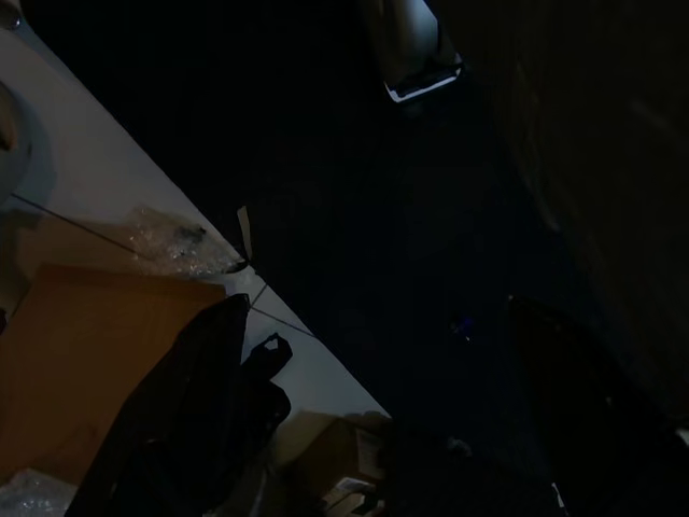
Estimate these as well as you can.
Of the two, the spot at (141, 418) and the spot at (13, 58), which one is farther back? spot at (13, 58)
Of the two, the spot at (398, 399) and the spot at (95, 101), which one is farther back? spot at (398, 399)
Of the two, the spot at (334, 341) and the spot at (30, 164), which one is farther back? spot at (334, 341)
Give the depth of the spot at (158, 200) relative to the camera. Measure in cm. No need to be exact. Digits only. 68
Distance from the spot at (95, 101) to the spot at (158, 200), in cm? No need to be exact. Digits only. 16
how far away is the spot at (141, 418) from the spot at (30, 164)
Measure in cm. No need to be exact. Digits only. 73
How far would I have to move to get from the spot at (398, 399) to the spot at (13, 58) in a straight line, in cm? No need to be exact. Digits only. 91
